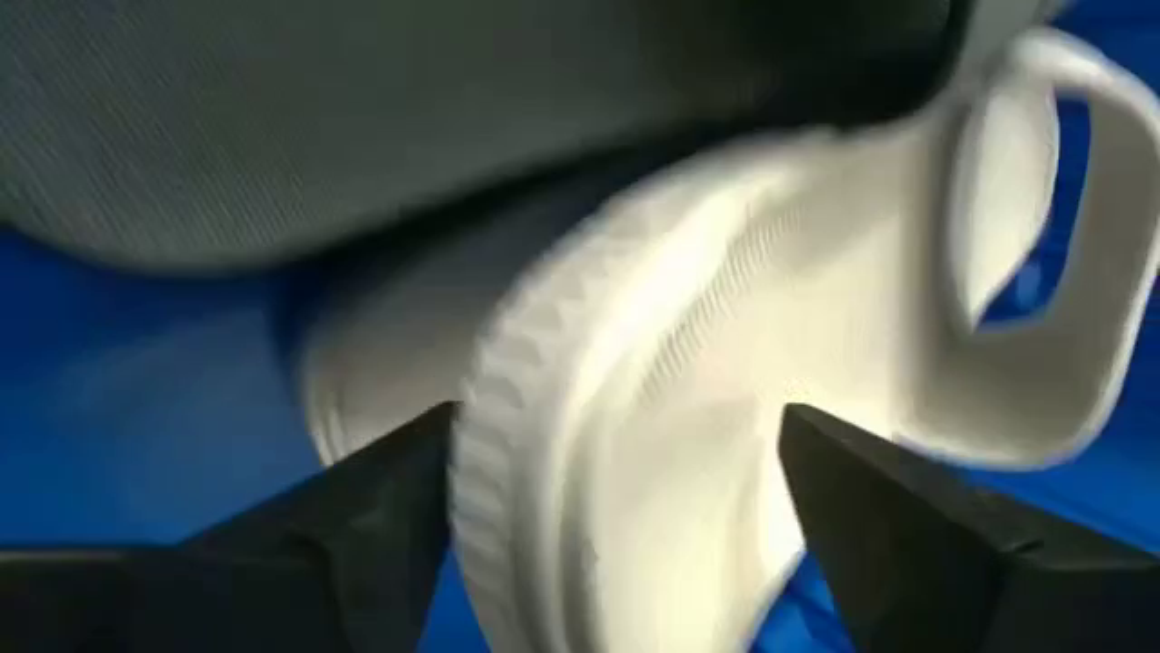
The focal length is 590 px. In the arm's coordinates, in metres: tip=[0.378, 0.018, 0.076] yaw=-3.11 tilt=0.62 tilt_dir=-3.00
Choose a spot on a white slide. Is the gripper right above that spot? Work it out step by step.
White slide: pixel (780, 278)
Where the gripper would land: (637, 434)
Gap right in the picture ~ 0.039 m
Gap up in the picture ~ 0.026 m
Picture right, in the arm's axes = (cos(yaw), sin(yaw)) = (cos(-3.11), sin(-3.11)) = (-1.000, -0.032)
Picture up, in the arm's axes = (-sin(yaw), cos(yaw)) = (0.032, -1.000)
Move = gap right * picture right + gap up * picture up = 0.039 * (-1.000, -0.032) + 0.026 * (0.032, -1.000) = (-0.038, -0.027) m
Goal = tip + move = (0.378, 0.018) + (-0.038, -0.027) = (0.340, -0.009) m
Distance to move = sqrt((-0.038)**2 + (-0.027)**2) = 0.047 m
Lined up (within 0.02 m)? 0.047 >= 0.02, so no
